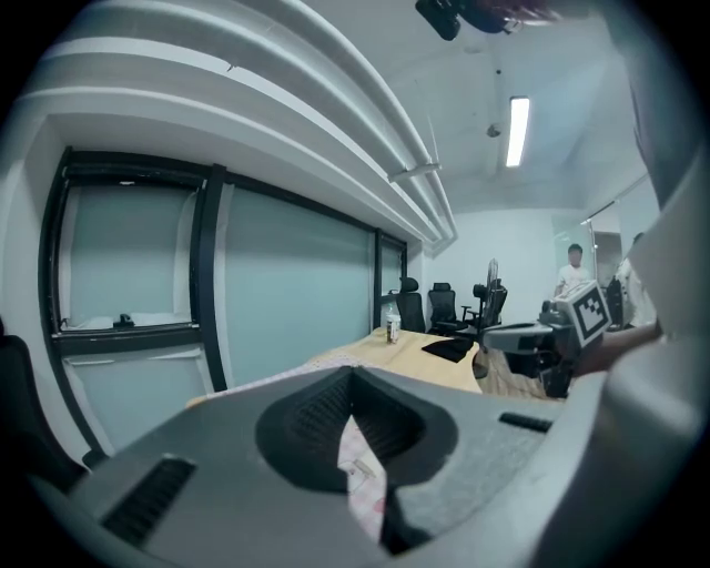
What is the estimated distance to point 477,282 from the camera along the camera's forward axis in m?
2.90

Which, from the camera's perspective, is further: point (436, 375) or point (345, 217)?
point (345, 217)

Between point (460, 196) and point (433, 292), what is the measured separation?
2.28 metres

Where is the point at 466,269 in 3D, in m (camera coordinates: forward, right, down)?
(3.041, 2.300, -0.301)

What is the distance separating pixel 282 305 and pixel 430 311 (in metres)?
2.76

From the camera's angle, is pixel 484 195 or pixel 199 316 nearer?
pixel 199 316

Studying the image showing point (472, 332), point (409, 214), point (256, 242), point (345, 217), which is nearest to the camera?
point (256, 242)

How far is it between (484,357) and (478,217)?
8.930ft

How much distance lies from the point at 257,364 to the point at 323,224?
122.4 cm

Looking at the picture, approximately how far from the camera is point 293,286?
121.1 cm

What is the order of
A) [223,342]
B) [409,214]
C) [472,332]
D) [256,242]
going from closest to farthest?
[223,342] < [256,242] < [409,214] < [472,332]

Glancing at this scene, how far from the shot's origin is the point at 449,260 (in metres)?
3.24

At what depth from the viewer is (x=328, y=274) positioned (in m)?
1.50

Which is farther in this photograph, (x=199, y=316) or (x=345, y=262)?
(x=345, y=262)

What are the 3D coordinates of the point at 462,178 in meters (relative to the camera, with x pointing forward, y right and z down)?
(2.975, 2.402, -2.356)

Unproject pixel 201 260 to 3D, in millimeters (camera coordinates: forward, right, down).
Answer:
(653, -754, -117)

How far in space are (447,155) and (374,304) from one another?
2.99 m

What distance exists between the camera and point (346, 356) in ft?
2.90

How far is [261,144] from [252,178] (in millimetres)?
288

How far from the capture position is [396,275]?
8.580 feet

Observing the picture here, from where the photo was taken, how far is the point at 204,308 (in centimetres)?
67.2

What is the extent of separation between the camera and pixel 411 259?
2.70 metres

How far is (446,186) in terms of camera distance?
10.736 feet
